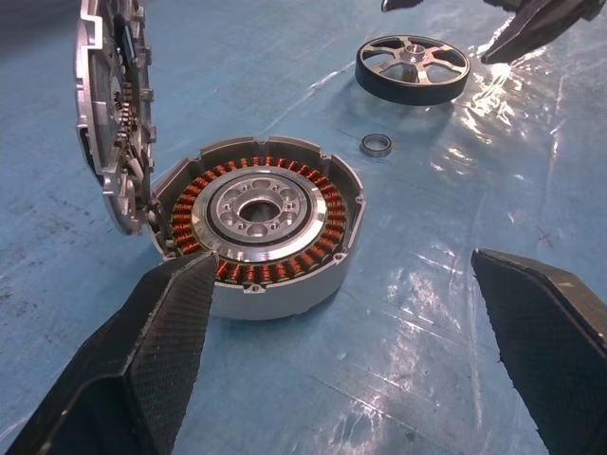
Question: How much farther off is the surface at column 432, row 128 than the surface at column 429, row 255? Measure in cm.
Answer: 7.6 cm

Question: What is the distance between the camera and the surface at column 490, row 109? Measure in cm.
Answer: 28.2 cm

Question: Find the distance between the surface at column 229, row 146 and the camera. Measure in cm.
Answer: 18.8 cm

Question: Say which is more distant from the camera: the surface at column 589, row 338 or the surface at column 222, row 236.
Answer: the surface at column 222, row 236

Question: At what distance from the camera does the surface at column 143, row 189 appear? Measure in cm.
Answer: 14.2 cm

